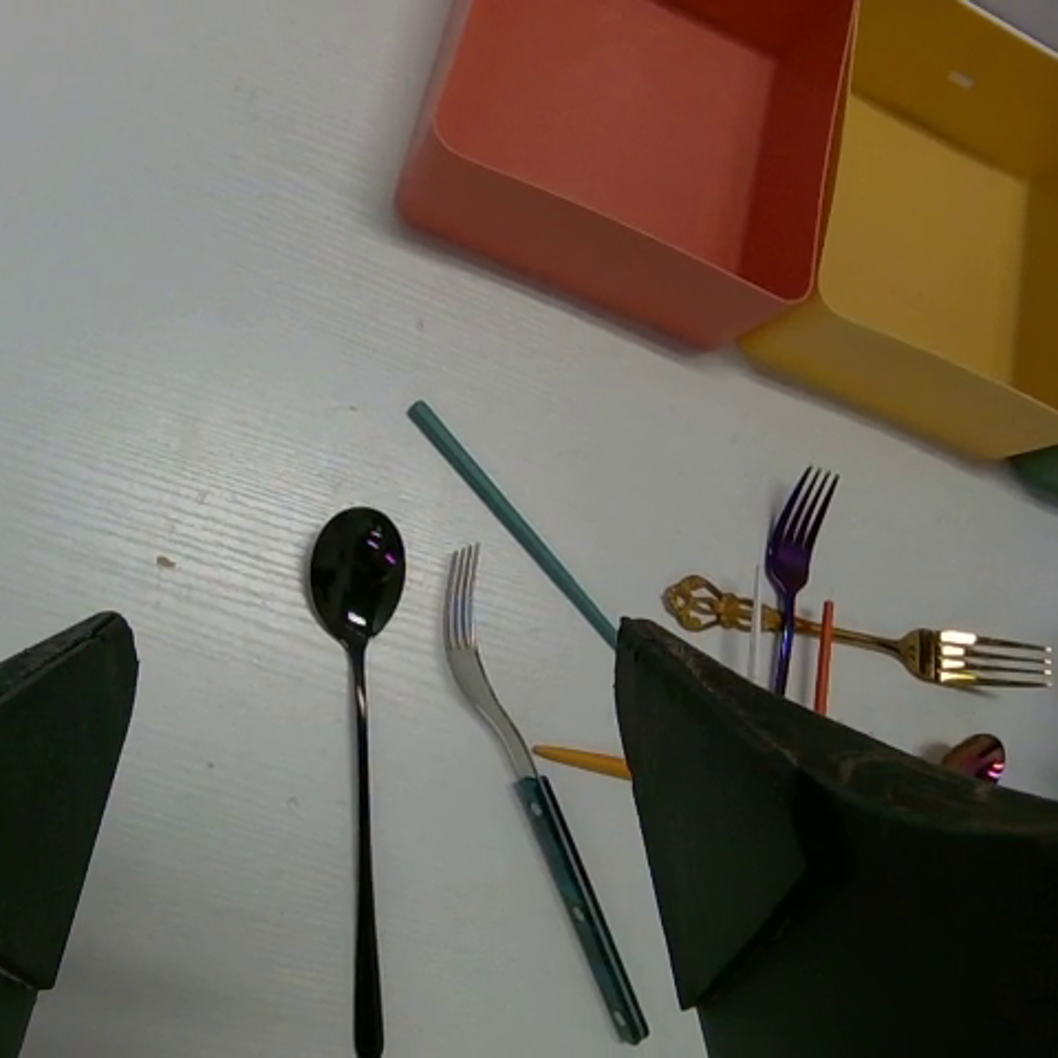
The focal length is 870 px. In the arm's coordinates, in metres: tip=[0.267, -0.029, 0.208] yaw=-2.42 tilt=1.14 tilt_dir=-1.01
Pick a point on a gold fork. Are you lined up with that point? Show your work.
Gold fork: at (951, 660)
Going straight down, the gripper lands at: (225, 692)
Gap right in the image ≈ 0.358 m
Gap up in the image ≈ 0.021 m
Image right, in the arm's axes = (cos(yaw), sin(yaw)) = (cos(-2.42), sin(-2.42)) = (-0.751, -0.661)
Image up, in the arm's axes = (-sin(yaw), cos(yaw)) = (0.661, -0.751)
Move = gap right × image right + gap up × image up = 0.358 × (-0.751, -0.661) + 0.021 × (0.661, -0.751) = (-0.255, -0.252) m
Goal = tip + move = (0.267, -0.029) + (-0.255, -0.252) = (0.012, -0.281) m
Distance to move = √((-0.255)² + (-0.252)²) = 0.359 m
Lined up (within 0.02 m)? 0.359 ≥ 0.02, so no
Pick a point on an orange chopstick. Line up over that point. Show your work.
Orange chopstick: at (827, 611)
Going straight down, the gripper lands at: (225, 692)
Gap right in the image ≈ 0.286 m
Gap up in the image ≈ 0.043 m
Image right, in the arm's axes = (cos(yaw), sin(yaw)) = (cos(-2.42), sin(-2.42)) = (-0.751, -0.661)
Image up, in the arm's axes = (-sin(yaw), cos(yaw)) = (0.661, -0.751)
Move = gap right × image right + gap up × image up = 0.286 × (-0.751, -0.661) + 0.043 × (0.661, -0.751) = (-0.186, -0.221) m
Goal = tip + move = (0.267, -0.029) + (-0.186, -0.221) = (0.081, -0.250) m
Distance to move = √((-0.186)² + (-0.221)²) = 0.289 m
Already lined up (within 0.02 m)? 0.289 ≥ 0.02, so no
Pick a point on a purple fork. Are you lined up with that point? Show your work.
Purple fork: at (799, 527)
Going straight down, the gripper lands at: (225, 692)
Gap right in the image ≈ 0.272 m
Gap up in the image ≈ 0.083 m
Image right, in the arm's axes = (cos(yaw), sin(yaw)) = (cos(-2.42), sin(-2.42)) = (-0.751, -0.661)
Image up, in the arm's axes = (-sin(yaw), cos(yaw)) = (0.661, -0.751)
Move = gap right × image right + gap up × image up = 0.272 × (-0.751, -0.661) + 0.083 × (0.661, -0.751) = (-0.149, -0.242) m
Goal = tip + move = (0.267, -0.029) + (-0.149, -0.242) = (0.118, -0.271) m
Distance to move = √((-0.149)² + (-0.242)²) = 0.284 m
Lined up (within 0.02 m)? 0.284 ≥ 0.02, so no
